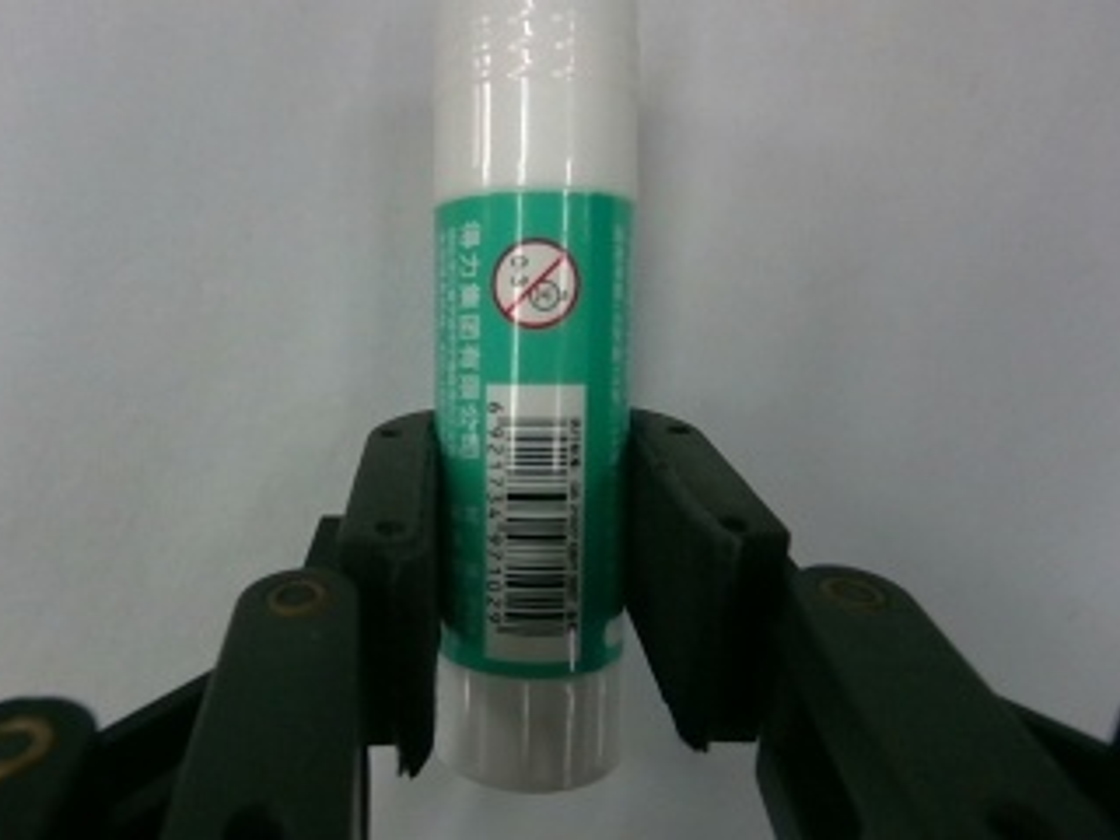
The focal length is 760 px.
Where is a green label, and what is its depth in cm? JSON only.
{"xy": [530, 246], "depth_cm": 7.7}
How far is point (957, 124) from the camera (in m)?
0.11
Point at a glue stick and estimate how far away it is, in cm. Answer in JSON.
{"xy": [533, 71], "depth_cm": 7.6}
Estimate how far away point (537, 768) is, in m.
0.08
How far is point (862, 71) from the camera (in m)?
0.11
